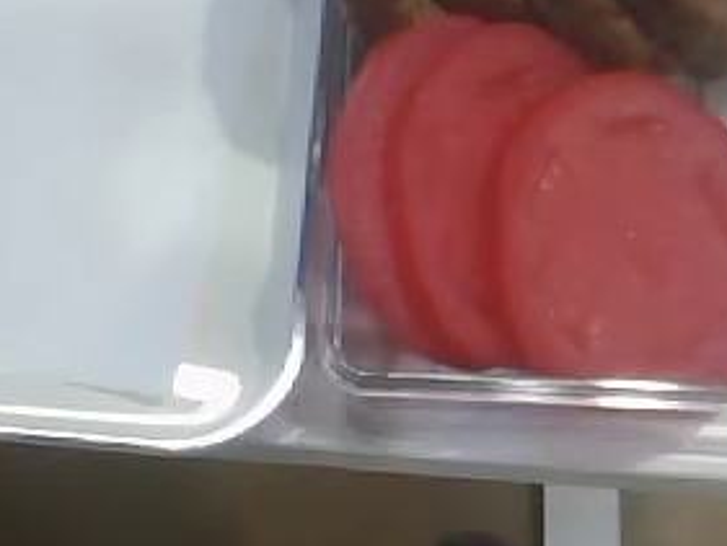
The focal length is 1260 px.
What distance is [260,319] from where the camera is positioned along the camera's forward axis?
1.051 ft

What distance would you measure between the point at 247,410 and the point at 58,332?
5.7 cm

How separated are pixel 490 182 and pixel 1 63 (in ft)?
0.478

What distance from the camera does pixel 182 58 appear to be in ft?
1.146

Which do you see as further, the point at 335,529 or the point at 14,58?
the point at 335,529

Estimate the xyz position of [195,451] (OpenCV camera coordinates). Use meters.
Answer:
(-0.038, 0.041, 0.286)

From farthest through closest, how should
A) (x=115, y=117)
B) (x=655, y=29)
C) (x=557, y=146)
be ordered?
(x=115, y=117)
(x=655, y=29)
(x=557, y=146)

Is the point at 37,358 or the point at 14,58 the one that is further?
the point at 14,58

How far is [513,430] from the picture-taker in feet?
1.020

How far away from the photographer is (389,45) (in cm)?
28.4

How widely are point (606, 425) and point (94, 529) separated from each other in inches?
35.18

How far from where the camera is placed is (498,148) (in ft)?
0.955

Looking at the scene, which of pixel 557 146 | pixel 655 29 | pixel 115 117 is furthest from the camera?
pixel 115 117

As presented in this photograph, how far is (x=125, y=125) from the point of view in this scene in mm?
340

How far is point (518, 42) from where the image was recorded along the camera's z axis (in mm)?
301

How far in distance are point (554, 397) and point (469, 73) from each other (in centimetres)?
7.5

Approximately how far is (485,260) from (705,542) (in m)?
0.942

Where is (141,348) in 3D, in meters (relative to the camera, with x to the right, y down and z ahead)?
(-0.056, 0.019, 0.315)

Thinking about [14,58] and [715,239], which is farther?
[14,58]

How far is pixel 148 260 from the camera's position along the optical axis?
1.067ft

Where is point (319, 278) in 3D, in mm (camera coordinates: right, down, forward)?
(-10, 1, 293)

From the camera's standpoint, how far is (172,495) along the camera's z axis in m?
1.139

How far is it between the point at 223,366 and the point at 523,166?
0.088 meters
